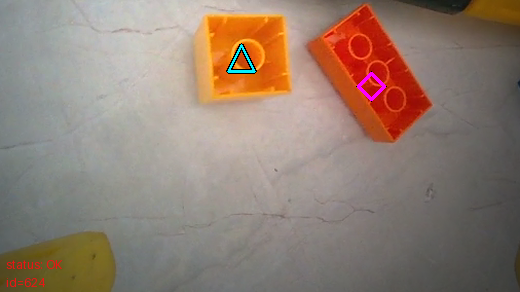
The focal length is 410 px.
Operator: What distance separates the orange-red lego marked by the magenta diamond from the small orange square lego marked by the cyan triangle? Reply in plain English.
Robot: Roughly 7.1 cm.
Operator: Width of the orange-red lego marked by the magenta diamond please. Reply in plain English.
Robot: 3.7 cm, roughly.
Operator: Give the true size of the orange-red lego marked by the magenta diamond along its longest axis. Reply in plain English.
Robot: Probably 6.3 cm.
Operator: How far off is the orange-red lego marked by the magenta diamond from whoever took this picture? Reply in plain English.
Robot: Somewhere near 20.2 cm.
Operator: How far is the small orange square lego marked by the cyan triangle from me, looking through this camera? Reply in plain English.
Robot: Somewhere near 16.2 cm.
